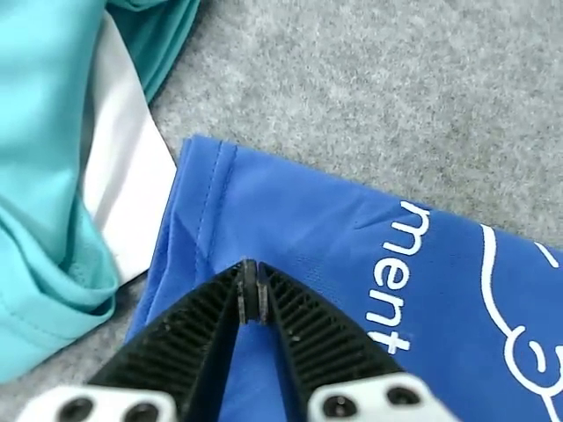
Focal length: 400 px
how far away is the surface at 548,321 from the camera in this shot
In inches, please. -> 5.9 inches.
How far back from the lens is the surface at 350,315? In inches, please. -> 5.6 inches.
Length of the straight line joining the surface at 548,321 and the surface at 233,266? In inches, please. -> 4.8 inches.
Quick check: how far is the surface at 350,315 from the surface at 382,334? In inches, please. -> 0.5 inches.
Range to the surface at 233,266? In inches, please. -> 5.0 inches.
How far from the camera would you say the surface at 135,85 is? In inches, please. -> 5.5 inches.
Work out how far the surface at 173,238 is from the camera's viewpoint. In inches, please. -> 5.4 inches.
